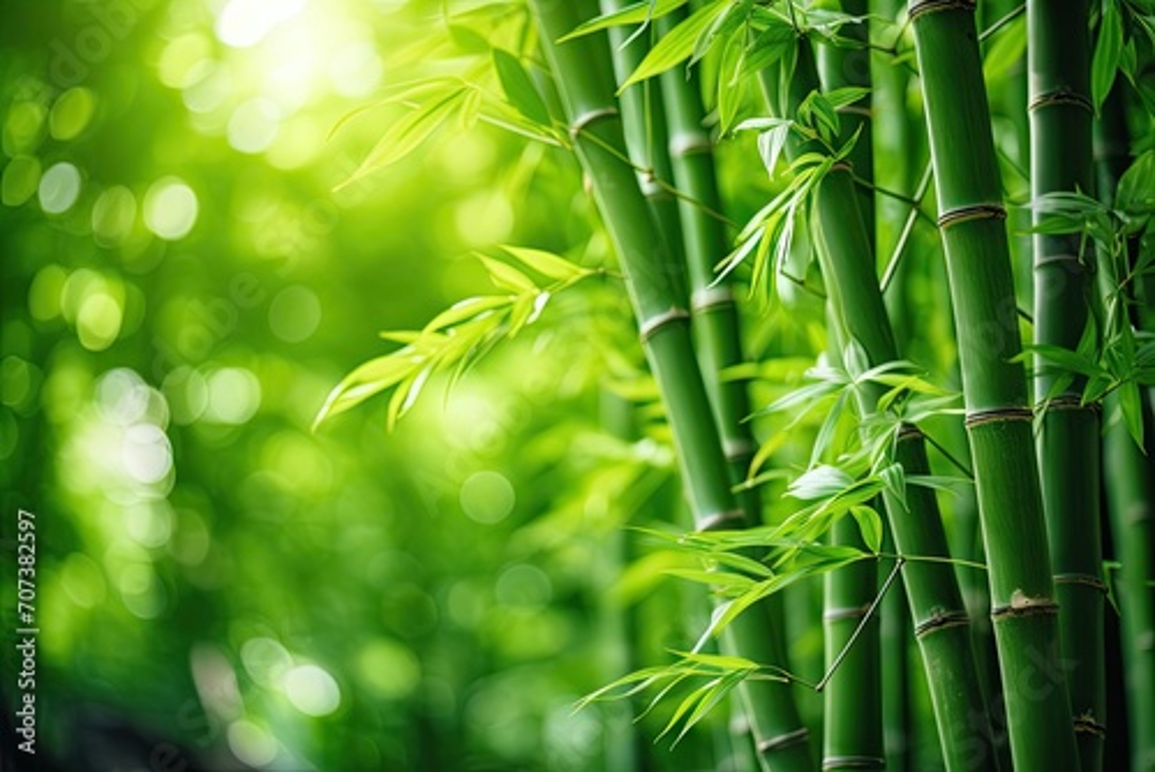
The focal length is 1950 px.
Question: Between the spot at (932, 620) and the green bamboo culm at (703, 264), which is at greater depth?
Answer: the green bamboo culm at (703, 264)

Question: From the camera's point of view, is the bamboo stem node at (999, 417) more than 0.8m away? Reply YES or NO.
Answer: YES

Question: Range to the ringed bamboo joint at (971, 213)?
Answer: ~173.3cm

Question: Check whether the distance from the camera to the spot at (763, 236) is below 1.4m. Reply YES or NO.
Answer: NO

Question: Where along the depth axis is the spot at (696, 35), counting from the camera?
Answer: ~179.6cm

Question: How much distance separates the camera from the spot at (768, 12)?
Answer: ~177.2cm

